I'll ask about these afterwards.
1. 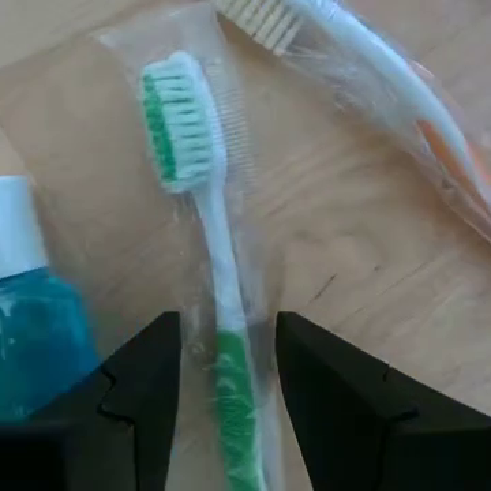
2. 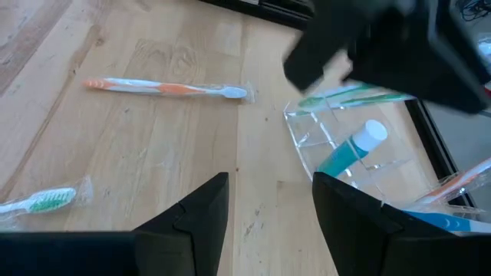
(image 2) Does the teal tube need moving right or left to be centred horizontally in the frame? left
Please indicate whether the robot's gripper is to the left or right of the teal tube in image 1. right
